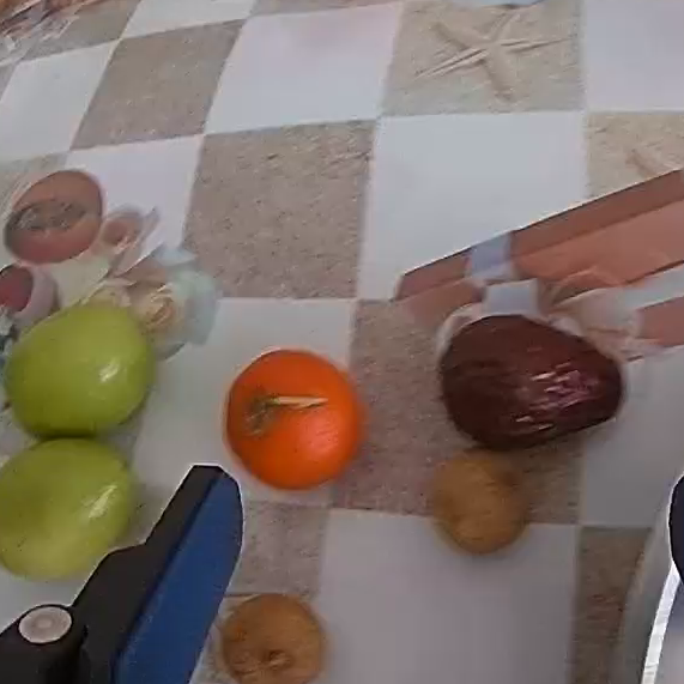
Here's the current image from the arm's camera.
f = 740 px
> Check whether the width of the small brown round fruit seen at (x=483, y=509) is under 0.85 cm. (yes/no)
no
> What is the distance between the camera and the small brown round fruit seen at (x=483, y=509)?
Approximately 15.9 cm.
